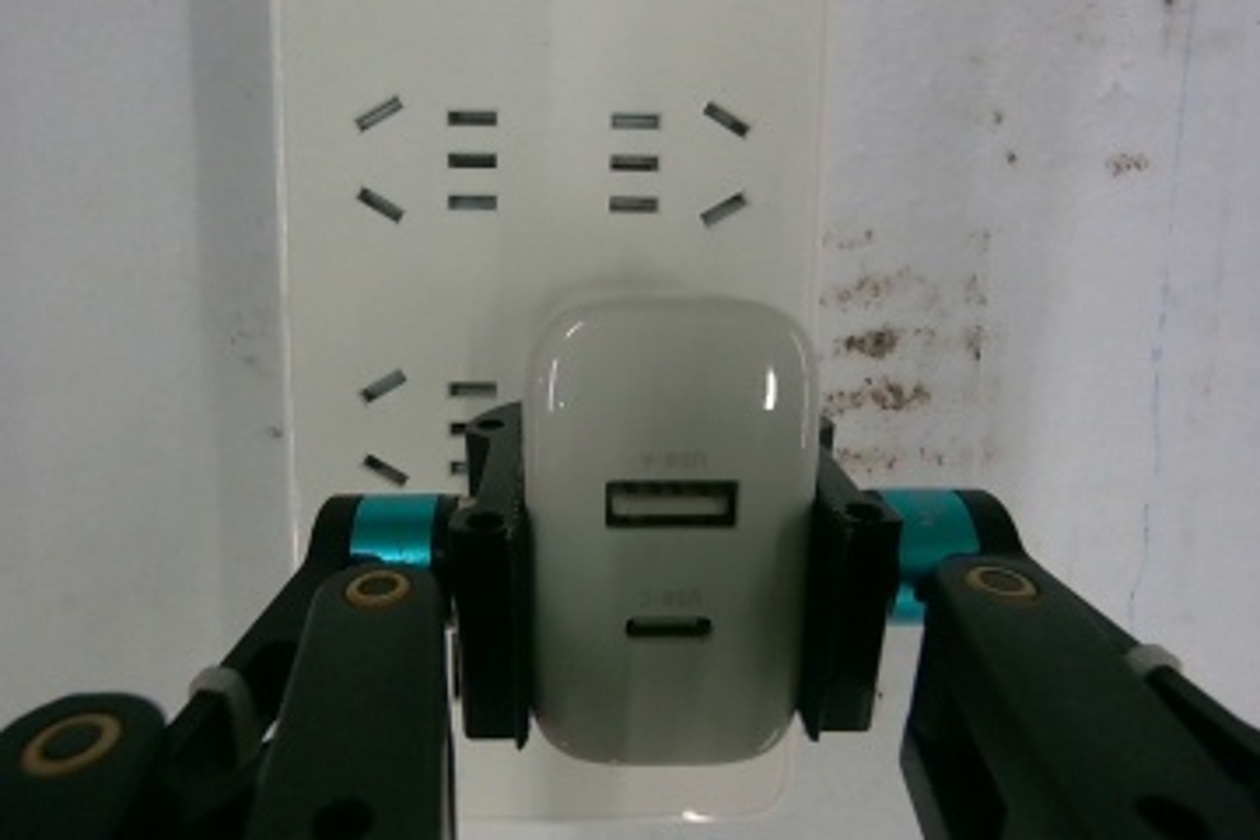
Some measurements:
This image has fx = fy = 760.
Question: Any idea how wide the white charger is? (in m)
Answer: 0.03 metres

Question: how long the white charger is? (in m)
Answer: 0.05 metres

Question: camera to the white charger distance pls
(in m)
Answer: 0.08 metres

